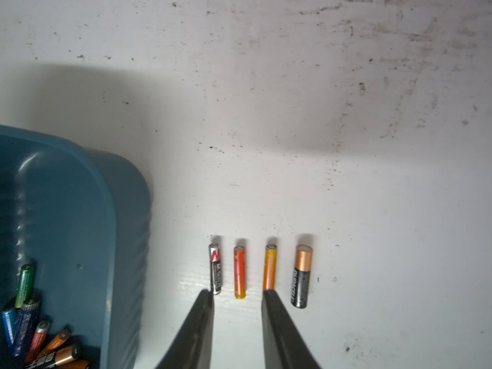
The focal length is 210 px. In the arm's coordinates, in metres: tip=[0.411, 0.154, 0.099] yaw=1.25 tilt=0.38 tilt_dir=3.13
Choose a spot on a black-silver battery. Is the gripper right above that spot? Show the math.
Black-silver battery: at (214, 247)
Where the gripper would land: (245, 233)
Gap right in the picture: about -0.027 m
Gap up in the picture: about -0.011 m
Picture right, in the arm's axes = (cos(yaw), sin(yaw)) = (cos(1.25), sin(1.25)) = (0.315, 0.949)
Picture up, in the arm's axes = (-sin(yaw), cos(yaw)) = (-0.949, 0.315)
Move = gap right * picture right + gap up * picture up = -0.027 * (0.315, 0.949) + (-0.011) * (-0.949, 0.315) = (0.002, -0.029) m
Goal = tip + move = (0.411, 0.154) + (0.002, -0.029) = (0.413, 0.125) m
Length of the move = sqrt(0.002^2 + (-0.029)^2) = 0.029 m
Lined up (within 0.02 m)? 0.029 >= 0.02, so no
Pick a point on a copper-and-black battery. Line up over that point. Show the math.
Copper-and-black battery: at (300, 281)
Where the gripper would land: (245, 233)
Gap right in the picture: about 0.048 m
Gap up in the picture: about -0.033 m
Picture right, in the arm's axes = (cos(yaw), sin(yaw)) = (cos(1.25), sin(1.25)) = (0.315, 0.949)
Picture up, in the arm's axes = (-sin(yaw), cos(yaw)) = (-0.949, 0.315)
Move = gap right * picture right + gap up * picture up = 0.048 * (0.315, 0.949) + (-0.033) * (-0.949, 0.315) = (0.046, 0.035) m
Goal = tip + move = (0.411, 0.154) + (0.046, 0.035) = (0.457, 0.189) m
Length of the move = sqrt(0.046^2 + 0.035^2) = 0.058 m
Lined up before the move (within 0.02 m)? 0.058 >= 0.02, so no
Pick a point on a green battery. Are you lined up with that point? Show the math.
Green battery: at (28, 269)
Where the gripper would land: (245, 233)
Gap right in the picture: about -0.218 m
Gap up in the picture: about -0.044 m
Picture right, in the arm's axes = (cos(yaw), sin(yaw)) = (cos(1.25), sin(1.25)) = (0.315, 0.949)
Picture up, in the arm's axes = (-sin(yaw), cos(yaw)) = (-0.949, 0.315)
Move = gap right * picture right + gap up * picture up = -0.218 * (0.315, 0.949) + (-0.044) * (-0.949, 0.315) = (-0.027, -0.221) m
Goal = tip + move = (0.411, 0.154) + (-0.027, -0.221) = (0.384, -0.067) m
Length of the move = sqrt((-0.027)^2 + (-0.221)^2) = 0.223 m
Lined up (within 0.02 m)? 0.223 >= 0.02, so no
